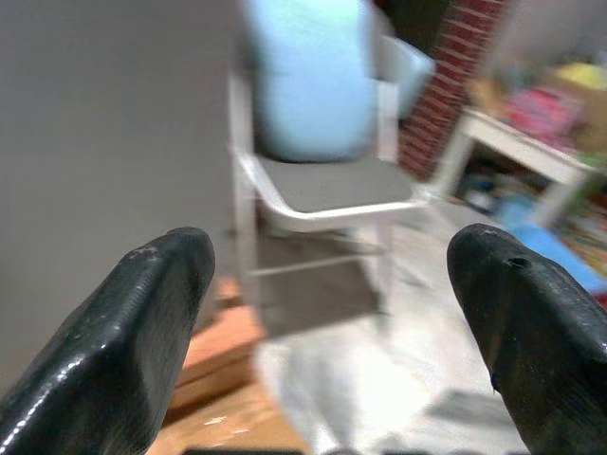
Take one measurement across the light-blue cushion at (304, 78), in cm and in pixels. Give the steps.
Actual span ≈ 27.2 cm
Endpoints: (256, 82), (368, 75)
Span in pixels = √((368 - 256)² + (82 - 75)²) = 112 px
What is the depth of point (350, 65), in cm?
89.5
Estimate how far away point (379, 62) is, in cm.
100.4
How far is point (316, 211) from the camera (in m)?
0.793
